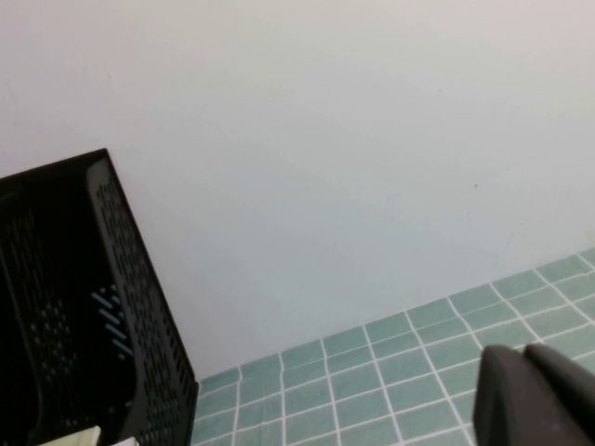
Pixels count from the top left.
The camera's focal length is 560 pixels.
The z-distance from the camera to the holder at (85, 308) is 46.2 centimeters.
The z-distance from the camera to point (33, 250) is 44.0 centimeters.
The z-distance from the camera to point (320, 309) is 50.5 centimeters.
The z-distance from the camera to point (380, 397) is 42.5 centimeters.
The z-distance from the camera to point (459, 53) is 42.8 centimeters.
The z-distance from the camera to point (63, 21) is 39.9 centimeters.
